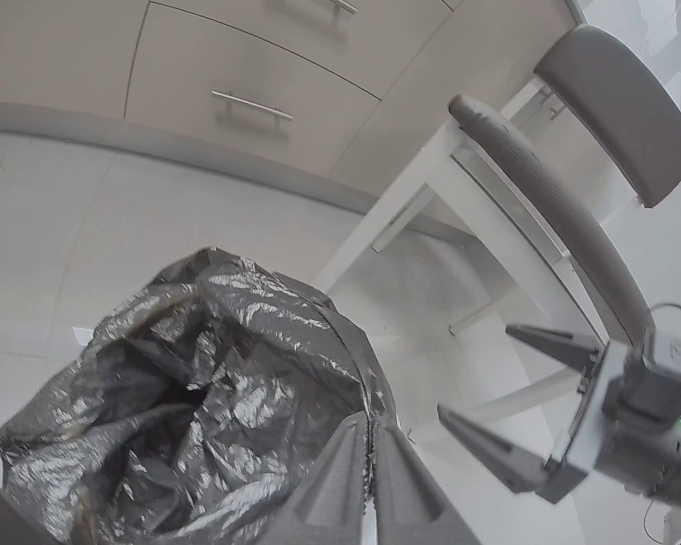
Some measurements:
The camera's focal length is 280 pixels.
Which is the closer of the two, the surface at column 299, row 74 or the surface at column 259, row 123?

The surface at column 299, row 74.

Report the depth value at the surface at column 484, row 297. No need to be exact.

101cm.

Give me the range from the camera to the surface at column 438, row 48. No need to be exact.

42cm.

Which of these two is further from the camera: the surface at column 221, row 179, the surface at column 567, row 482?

The surface at column 221, row 179.

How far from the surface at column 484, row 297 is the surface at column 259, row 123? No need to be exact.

98cm.

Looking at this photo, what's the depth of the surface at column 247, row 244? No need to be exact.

56cm.

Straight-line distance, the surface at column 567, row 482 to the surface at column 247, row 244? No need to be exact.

59cm.

